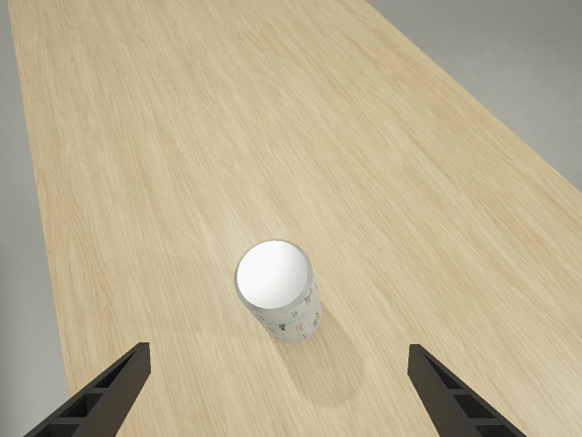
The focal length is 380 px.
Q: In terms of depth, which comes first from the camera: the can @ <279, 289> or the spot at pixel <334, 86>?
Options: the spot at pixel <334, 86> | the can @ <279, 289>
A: the can @ <279, 289>
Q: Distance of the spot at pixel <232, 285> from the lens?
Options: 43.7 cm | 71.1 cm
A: 43.7 cm
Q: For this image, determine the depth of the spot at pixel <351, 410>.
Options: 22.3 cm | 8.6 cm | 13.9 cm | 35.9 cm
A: 35.9 cm
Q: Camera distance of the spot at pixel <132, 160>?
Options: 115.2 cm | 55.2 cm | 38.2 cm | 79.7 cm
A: 55.2 cm
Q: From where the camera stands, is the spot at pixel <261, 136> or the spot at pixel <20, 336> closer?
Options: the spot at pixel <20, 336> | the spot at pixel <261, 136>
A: the spot at pixel <261, 136>
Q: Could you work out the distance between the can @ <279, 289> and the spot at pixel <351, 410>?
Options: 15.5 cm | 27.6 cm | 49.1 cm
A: 15.5 cm
